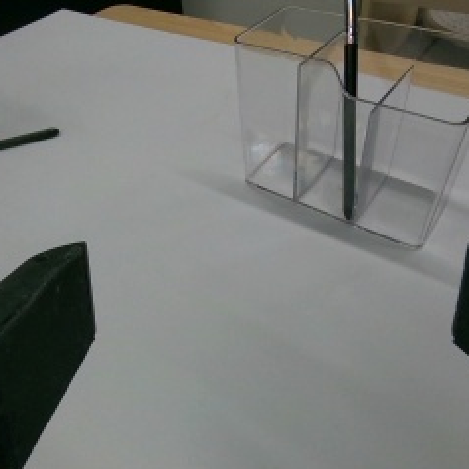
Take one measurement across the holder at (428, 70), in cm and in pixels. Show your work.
Physical span ≈ 12.5 cm
Edges: (238, 59), (464, 149)
Span in the image = sqrt((464 - 238)^2 + (149 - 59)^2) = 243 px
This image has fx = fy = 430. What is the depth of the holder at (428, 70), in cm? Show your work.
Distance from the camera = focal length * physical span / span in the image = 430 * 12.5 / 243 = 22.1 cm
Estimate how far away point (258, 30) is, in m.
0.247
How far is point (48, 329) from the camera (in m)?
0.074
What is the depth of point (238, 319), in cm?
22.8
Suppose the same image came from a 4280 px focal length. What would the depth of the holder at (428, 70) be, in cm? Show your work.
Distance from the camera = focal length * physical span / span in the image = 4280 * 12.5 / 243 = 220.2 cm
